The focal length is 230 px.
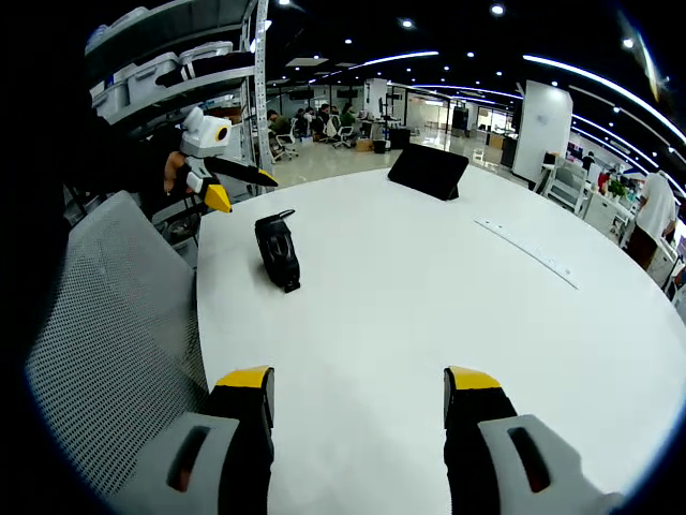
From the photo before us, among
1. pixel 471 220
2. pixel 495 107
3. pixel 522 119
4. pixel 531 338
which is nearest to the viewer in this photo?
pixel 531 338

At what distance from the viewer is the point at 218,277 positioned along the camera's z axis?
331 mm

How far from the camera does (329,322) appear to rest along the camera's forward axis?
0.267 metres

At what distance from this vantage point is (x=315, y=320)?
26.9 cm

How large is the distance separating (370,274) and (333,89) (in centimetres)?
648.1

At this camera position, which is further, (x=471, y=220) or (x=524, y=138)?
(x=524, y=138)

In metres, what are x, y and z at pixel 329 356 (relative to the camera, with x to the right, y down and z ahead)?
(-0.024, 0.100, 0.230)

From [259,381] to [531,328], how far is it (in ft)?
1.094

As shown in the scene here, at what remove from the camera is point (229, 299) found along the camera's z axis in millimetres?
294

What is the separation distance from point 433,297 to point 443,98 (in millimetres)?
6734

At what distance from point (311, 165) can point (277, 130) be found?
128.0 centimetres

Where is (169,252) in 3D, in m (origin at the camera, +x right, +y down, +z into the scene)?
(-0.308, -0.019, 0.295)

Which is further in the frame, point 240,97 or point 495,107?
point 495,107

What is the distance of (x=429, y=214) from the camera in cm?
49.9

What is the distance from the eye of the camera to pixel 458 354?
0.735ft

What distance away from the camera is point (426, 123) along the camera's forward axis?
4935 millimetres

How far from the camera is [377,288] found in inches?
12.31
